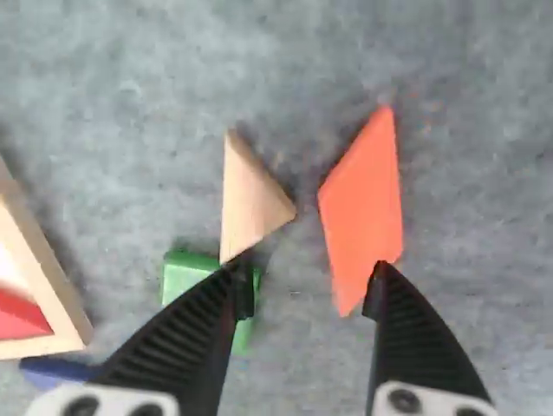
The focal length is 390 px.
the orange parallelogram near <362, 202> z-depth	5.1 in.
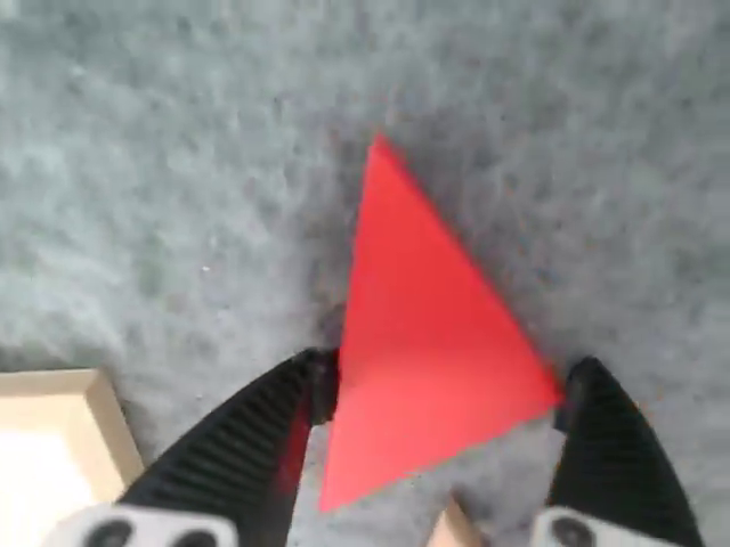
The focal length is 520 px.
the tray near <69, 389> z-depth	4.4 in.
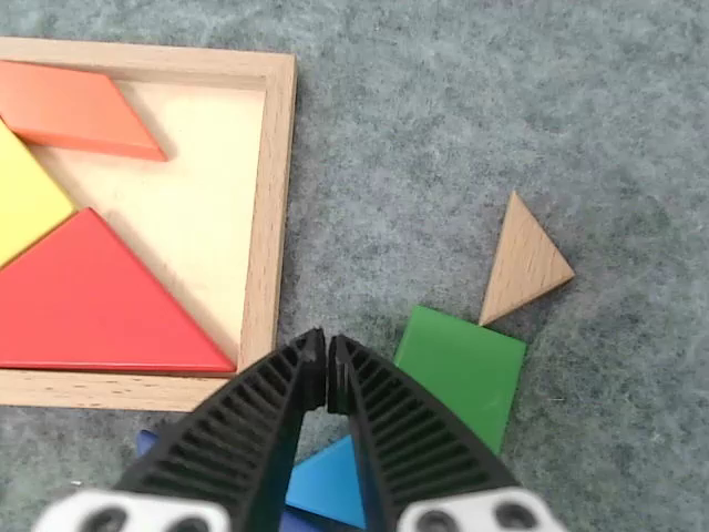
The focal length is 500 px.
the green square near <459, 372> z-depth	5.8 in.
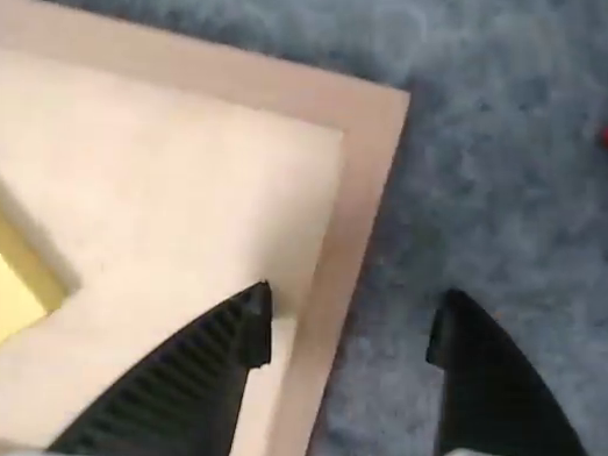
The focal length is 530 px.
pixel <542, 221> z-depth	4.9 in.
